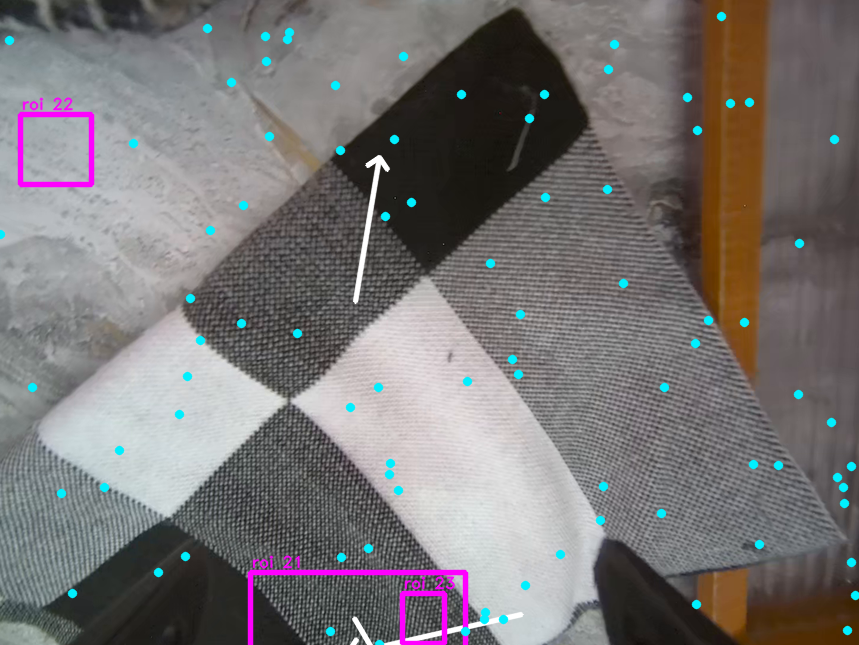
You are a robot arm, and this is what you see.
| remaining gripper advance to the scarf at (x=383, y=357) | 8.6 cm. |
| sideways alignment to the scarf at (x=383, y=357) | Left 0.8 cm. |
